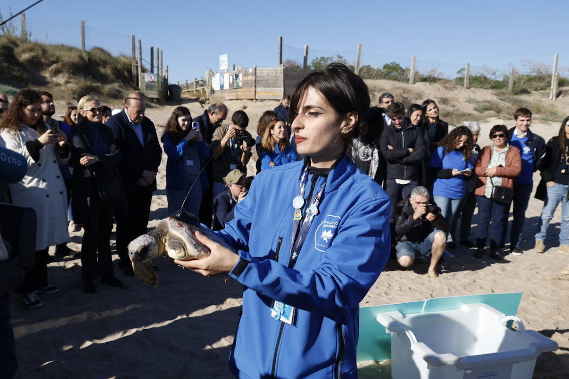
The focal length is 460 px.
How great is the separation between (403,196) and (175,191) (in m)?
3.24

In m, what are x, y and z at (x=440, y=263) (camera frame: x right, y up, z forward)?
(2.10, -1.01, 6.35)

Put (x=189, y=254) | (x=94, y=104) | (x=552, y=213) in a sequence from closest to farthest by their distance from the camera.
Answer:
(x=189, y=254)
(x=94, y=104)
(x=552, y=213)

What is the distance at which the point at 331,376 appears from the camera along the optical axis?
1.51 meters

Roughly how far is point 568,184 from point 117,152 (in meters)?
6.20

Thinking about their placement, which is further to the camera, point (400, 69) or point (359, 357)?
point (400, 69)

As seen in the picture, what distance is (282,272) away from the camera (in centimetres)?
133

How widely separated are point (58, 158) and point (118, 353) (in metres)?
2.12

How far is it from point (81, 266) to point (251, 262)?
14.5 ft

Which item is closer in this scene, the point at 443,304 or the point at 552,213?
the point at 443,304

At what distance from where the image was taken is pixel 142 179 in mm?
5443

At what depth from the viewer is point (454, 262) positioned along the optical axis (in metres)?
6.86

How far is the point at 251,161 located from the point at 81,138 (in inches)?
368

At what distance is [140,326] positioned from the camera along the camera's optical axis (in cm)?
415

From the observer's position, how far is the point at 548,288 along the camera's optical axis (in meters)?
5.92

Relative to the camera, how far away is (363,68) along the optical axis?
3059 centimetres

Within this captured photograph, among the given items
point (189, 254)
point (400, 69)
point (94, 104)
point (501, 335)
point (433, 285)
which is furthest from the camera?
point (400, 69)

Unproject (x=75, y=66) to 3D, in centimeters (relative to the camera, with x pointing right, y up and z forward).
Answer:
(-1110, 650, 2392)

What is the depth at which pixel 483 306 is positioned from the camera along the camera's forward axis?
369 centimetres

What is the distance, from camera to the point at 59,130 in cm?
431

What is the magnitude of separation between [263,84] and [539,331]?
70.5 feet

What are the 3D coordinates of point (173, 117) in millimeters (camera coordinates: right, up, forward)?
(-1470, 951, 6008)

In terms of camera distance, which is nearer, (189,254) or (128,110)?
(189,254)
